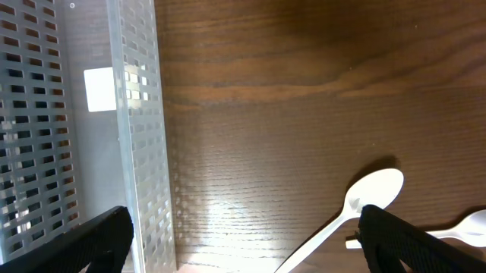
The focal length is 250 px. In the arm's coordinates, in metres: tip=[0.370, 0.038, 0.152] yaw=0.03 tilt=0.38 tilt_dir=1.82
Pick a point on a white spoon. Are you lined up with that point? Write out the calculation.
White spoon: pixel (375, 190)
Where the gripper would land: (255, 159)
Offset right in the picture ≈ 0.119 m
Offset up in the picture ≈ -0.028 m
Picture right, in the arm's axes = (cos(yaw), sin(yaw)) = (cos(0.03), sin(0.03)) = (1.000, 0.030)
Picture up, in the arm's axes = (-sin(yaw), cos(yaw)) = (-0.030, 1.000)
Move = offset right · picture right + offset up · picture up = 0.119 · (1.000, 0.030) + (-0.028) · (-0.030, 1.000) = (0.120, -0.024) m
New position = tip + move = (0.370, 0.038) + (0.120, -0.024) = (0.490, 0.014) m
Distance to move = √(0.120² + (-0.024)²) = 0.122 m
Lined up (within 0.02 m)? 0.122 ≥ 0.02, so no
